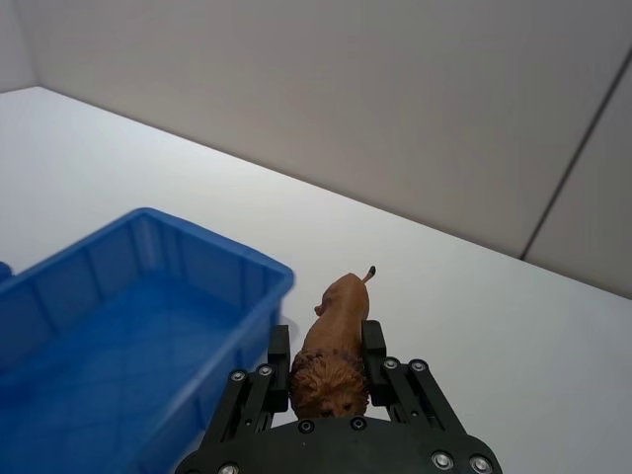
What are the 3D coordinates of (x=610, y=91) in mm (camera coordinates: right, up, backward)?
(286, 141, -372)

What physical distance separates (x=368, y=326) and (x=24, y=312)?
277mm

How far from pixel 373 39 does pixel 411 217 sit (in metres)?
0.236

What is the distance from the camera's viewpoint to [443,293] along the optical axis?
0.426m

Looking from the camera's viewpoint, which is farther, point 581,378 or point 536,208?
point 536,208

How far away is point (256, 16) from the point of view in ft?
1.683

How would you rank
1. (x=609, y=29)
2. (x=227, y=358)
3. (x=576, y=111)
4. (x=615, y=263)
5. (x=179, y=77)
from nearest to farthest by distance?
1. (x=227, y=358)
2. (x=609, y=29)
3. (x=576, y=111)
4. (x=615, y=263)
5. (x=179, y=77)

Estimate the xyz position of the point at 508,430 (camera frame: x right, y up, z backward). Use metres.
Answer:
(0.154, -0.153, -0.306)

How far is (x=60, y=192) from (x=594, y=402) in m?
0.640

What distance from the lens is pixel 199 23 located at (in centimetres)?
56.0

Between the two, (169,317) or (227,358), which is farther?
(169,317)

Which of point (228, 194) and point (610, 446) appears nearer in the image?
point (610, 446)

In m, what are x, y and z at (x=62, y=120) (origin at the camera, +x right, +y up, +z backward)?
(-0.447, 0.207, -0.684)

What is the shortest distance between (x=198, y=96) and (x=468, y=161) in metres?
0.427

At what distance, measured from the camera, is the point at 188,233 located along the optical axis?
0.355 m

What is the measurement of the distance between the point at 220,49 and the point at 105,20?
0.246 meters

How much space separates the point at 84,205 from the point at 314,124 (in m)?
0.322

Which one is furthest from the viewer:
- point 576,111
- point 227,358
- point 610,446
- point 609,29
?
point 576,111

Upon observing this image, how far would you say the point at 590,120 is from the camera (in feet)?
1.284

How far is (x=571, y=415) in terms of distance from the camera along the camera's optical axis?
32.2cm

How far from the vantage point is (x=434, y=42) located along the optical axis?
1.398 feet

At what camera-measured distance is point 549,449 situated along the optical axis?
0.296 meters

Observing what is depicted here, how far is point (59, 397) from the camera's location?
11.32 inches
